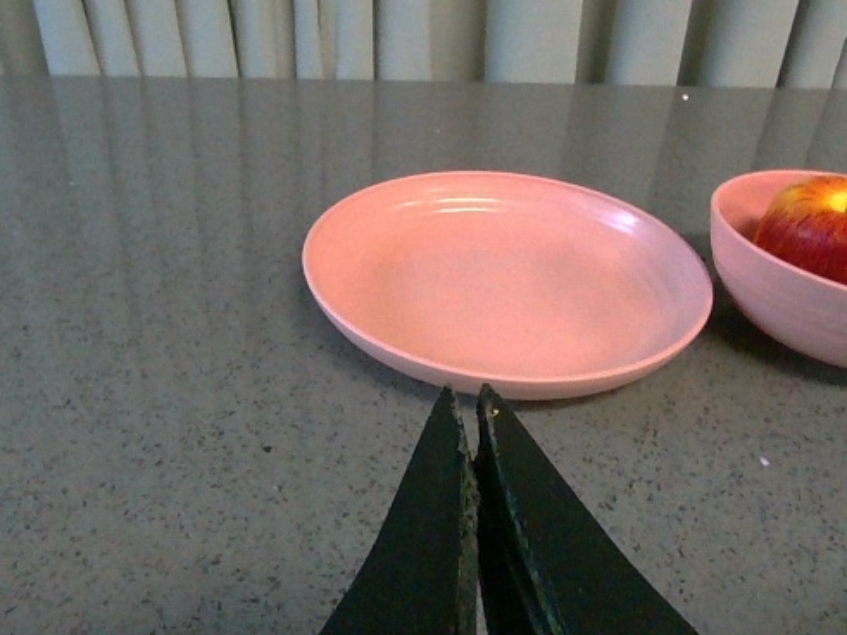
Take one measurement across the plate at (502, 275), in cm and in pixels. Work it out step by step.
Actual span ≈ 18.4 cm
Edge pixels: (302, 260), (709, 311)
Span in pixels = √((709 − 302)² + (311 − 260)²) = 410 px
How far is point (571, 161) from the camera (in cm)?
53.2
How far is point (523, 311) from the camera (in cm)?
33.7
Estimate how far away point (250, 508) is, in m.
0.232
